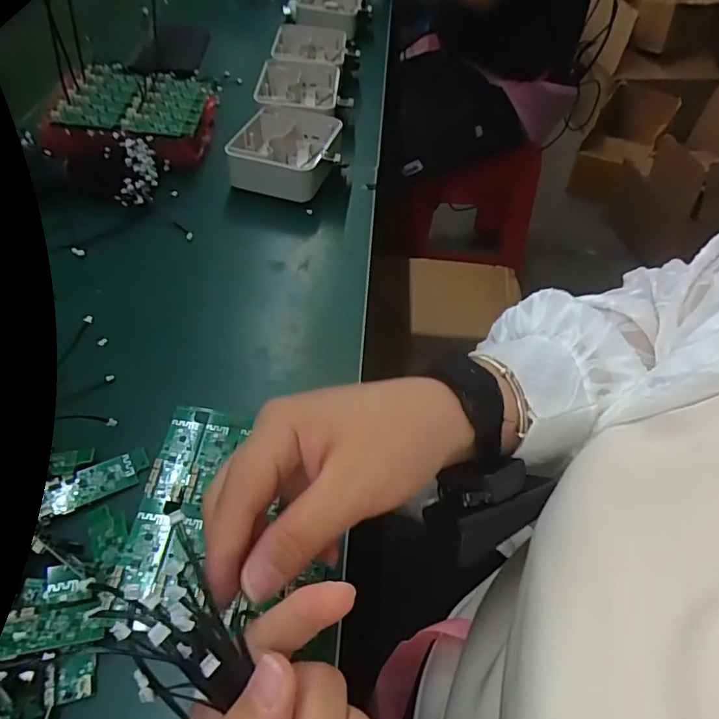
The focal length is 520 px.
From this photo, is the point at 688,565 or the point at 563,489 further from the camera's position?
the point at 563,489

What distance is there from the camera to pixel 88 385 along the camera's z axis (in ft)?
1.302

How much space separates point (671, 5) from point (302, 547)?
2462 mm

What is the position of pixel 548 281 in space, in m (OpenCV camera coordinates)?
(0.606, -0.249, 1.668)

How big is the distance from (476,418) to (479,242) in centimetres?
143.3

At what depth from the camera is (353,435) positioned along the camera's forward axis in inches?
9.03

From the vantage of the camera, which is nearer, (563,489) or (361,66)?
(563,489)

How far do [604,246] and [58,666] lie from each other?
69.92 inches

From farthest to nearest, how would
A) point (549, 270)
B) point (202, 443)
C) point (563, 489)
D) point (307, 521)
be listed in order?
point (549, 270) → point (202, 443) → point (563, 489) → point (307, 521)

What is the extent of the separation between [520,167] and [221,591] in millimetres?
1225

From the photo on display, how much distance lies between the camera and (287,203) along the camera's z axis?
22.09 inches

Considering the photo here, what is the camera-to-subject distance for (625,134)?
1.827 m

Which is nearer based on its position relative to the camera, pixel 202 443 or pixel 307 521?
pixel 307 521

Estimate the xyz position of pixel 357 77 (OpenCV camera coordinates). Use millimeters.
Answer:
(-3, -423, 782)

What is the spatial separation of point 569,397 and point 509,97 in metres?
0.933

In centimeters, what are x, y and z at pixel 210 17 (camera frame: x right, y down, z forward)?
(-24.9, -57.1, 86.7)

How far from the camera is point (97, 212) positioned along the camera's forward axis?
554 millimetres

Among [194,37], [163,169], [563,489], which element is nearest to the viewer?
[563,489]

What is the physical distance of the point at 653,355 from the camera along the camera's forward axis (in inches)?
12.51

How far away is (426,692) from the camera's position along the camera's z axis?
37.0cm

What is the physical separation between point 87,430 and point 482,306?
0.857 meters

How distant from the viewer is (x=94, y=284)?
18.36 inches

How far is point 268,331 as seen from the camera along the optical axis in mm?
452
